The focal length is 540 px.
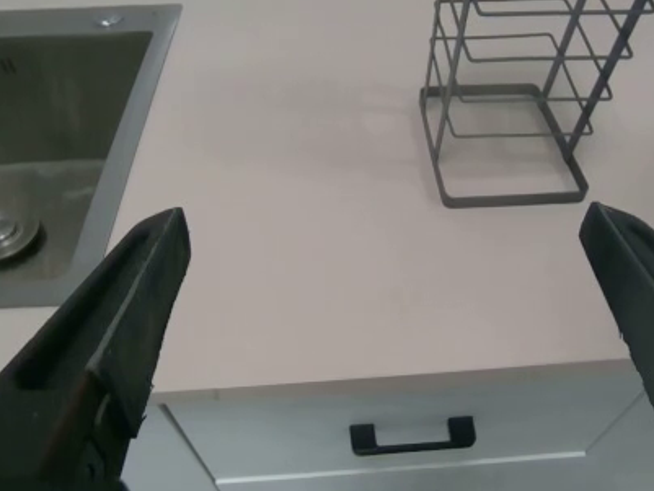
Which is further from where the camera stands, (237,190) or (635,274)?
(237,190)

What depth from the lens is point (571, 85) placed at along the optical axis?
0.533m

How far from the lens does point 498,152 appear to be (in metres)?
0.467

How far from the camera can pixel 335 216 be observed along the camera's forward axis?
42.4 cm

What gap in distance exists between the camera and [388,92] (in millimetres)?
531

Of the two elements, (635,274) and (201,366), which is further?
(201,366)

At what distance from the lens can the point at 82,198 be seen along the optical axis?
0.701 meters

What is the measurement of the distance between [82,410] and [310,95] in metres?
0.489

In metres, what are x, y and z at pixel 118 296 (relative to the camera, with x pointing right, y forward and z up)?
(-0.037, 0.095, -0.009)

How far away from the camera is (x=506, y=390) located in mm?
388

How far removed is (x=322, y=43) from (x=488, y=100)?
0.665 ft

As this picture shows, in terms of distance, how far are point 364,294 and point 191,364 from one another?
0.125 m

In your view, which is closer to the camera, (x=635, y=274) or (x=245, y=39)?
(x=635, y=274)

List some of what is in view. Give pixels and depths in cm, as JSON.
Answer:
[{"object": "rack", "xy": [514, 95], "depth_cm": 52.3}]

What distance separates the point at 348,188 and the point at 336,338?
0.466ft

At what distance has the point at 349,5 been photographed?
0.654 metres

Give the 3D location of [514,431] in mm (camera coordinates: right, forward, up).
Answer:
(168, 468, -167)

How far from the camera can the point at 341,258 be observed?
0.397 metres
